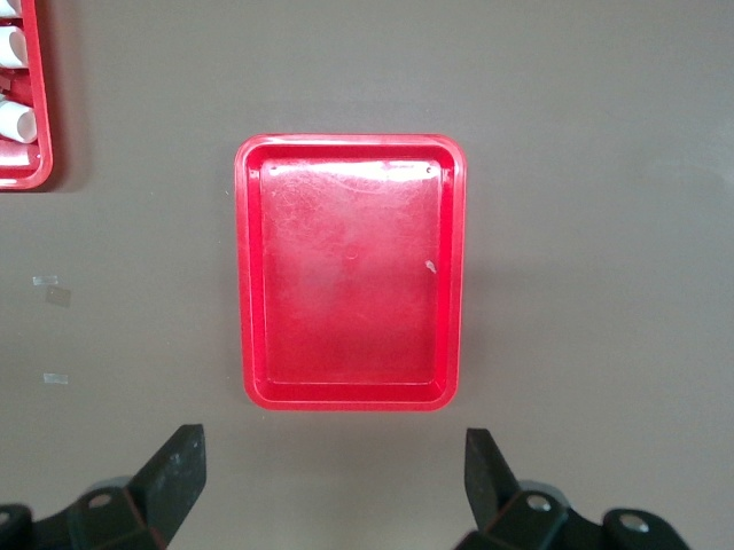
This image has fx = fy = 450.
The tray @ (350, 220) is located 401 millimeters from the end effector's fingertips.
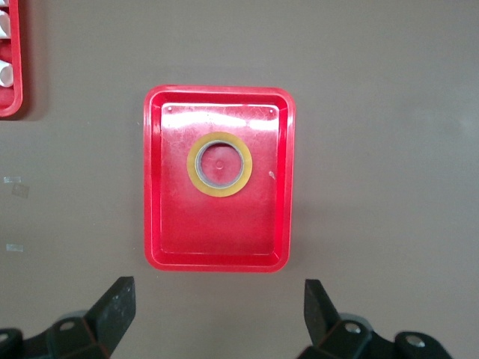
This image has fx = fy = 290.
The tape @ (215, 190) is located 341 millimeters from the end effector's fingertips.
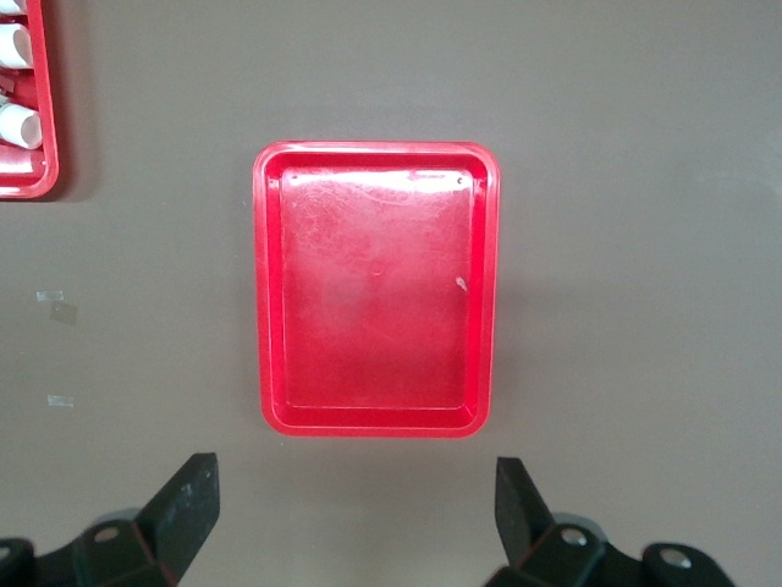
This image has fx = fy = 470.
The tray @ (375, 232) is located 400 millimeters from the end effector's fingertips.
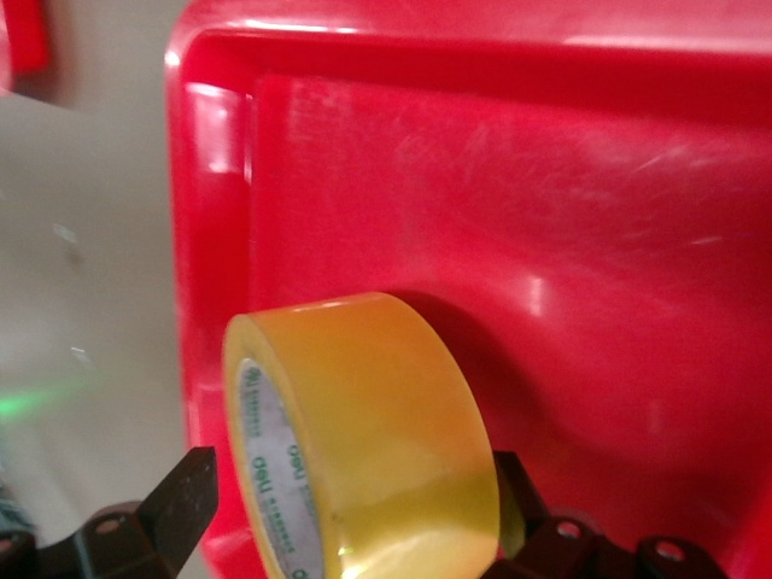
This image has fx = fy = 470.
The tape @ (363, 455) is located 54 millimeters from the end effector's fingertips.
